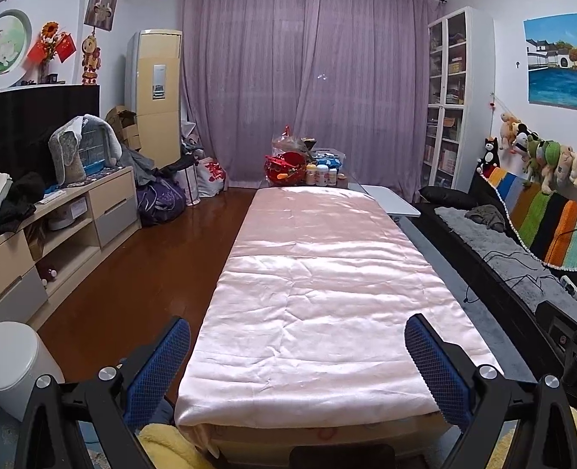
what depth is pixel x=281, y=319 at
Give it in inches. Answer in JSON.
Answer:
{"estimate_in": 18.4}
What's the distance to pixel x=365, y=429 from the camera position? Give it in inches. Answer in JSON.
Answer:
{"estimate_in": 15.2}
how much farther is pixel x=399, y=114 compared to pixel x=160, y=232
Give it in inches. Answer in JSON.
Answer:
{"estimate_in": 22.7}
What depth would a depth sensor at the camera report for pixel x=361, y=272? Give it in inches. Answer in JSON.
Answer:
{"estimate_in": 24.1}
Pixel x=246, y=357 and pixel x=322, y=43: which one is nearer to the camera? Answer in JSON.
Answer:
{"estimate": "pixel x=246, y=357"}
